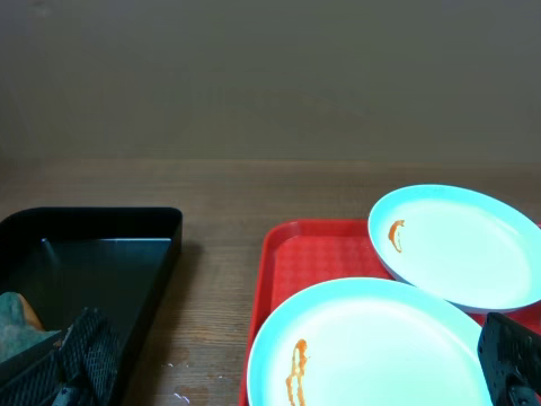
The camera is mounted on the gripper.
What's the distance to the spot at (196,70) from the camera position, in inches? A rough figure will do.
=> Its depth is about 22 inches.
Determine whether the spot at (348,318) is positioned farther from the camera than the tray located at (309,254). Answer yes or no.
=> No.
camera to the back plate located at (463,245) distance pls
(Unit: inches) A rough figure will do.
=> Somewhere near 15 inches.
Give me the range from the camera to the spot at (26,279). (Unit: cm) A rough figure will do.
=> The depth is 37 centimetres.
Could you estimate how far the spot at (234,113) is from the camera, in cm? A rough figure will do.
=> Looks like 58 centimetres.
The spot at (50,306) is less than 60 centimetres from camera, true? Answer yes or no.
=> Yes.
